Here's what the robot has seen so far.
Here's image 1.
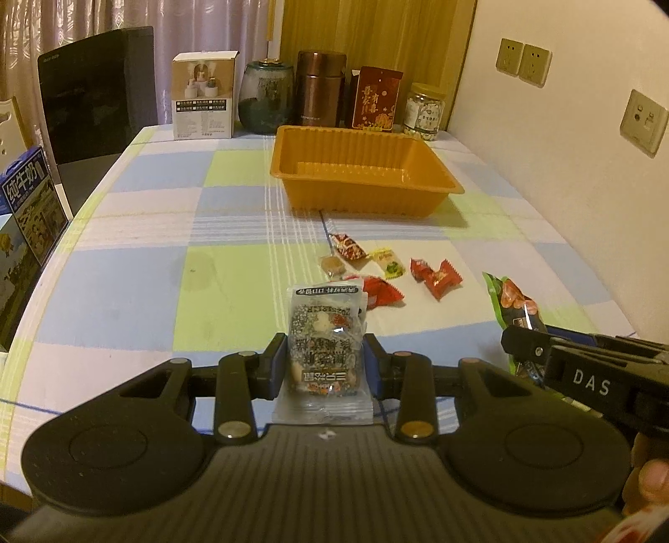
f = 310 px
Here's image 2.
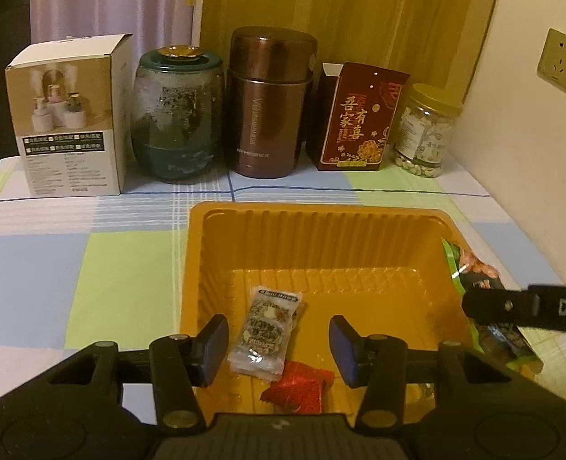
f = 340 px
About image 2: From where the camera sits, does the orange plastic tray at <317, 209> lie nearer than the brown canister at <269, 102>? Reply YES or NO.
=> YES
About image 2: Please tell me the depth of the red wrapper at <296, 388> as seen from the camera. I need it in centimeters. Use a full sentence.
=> The red wrapper at <296, 388> is at a depth of 20.9cm.
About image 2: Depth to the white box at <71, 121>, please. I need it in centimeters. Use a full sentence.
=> The distance between the lens and the white box at <71, 121> is 31.0cm.
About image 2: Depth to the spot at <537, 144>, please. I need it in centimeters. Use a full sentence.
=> The z-distance from the camera to the spot at <537, 144> is 42.9cm.
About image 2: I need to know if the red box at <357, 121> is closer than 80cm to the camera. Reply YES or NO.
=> YES
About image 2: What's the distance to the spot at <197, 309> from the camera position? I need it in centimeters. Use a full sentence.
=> Along the camera's viewing axis, the spot at <197, 309> is 21.9cm out.
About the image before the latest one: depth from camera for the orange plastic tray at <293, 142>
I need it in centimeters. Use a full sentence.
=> The range from the camera to the orange plastic tray at <293, 142> is 52.6cm.
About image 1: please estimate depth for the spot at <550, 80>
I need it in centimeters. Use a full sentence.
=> The camera is separated from the spot at <550, 80> by 43.5cm.
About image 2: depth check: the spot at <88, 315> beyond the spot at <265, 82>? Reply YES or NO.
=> NO
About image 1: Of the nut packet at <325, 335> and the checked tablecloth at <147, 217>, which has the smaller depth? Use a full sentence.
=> Comparing the nut packet at <325, 335> with the checked tablecloth at <147, 217>, the nearer to the camera is the nut packet.
